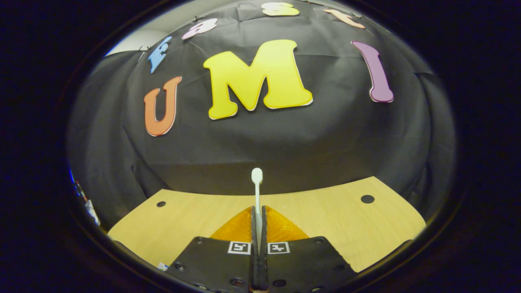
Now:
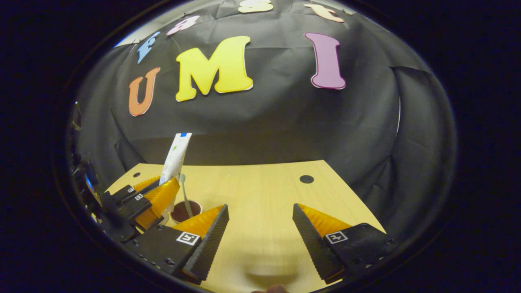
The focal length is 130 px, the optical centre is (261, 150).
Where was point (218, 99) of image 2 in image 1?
[268, 117]
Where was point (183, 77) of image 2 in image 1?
[217, 88]
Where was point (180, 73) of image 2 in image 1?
[212, 82]
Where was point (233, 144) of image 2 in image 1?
[290, 170]
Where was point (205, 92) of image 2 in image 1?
[250, 107]
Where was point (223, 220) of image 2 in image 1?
on the gripper
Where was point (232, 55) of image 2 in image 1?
[280, 61]
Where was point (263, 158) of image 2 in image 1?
[323, 183]
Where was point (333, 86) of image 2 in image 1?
[386, 100]
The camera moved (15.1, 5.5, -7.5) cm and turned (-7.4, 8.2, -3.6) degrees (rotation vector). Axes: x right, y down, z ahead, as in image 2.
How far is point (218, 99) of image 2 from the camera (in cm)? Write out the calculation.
Same point in image 1: (268, 117)
Lens distortion: too large to triangulate
Estimated depth: about 45.5 cm
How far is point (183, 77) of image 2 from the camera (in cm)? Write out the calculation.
Same point in image 1: (217, 88)
Lens distortion: too large to triangulate
Estimated depth: about 41.6 cm
